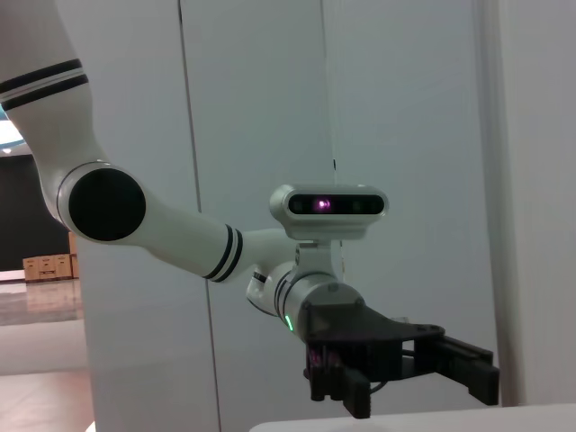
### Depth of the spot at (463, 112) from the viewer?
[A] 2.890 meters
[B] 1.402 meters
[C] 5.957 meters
B

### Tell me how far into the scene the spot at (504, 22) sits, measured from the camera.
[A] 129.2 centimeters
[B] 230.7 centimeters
A

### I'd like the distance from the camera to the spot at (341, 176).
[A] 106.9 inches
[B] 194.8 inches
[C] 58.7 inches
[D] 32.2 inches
C

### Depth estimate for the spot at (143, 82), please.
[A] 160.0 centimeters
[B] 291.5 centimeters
A

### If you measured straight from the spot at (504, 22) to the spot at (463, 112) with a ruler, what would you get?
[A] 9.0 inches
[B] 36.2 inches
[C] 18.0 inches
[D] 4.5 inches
A

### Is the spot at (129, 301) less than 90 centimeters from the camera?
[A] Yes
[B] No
B

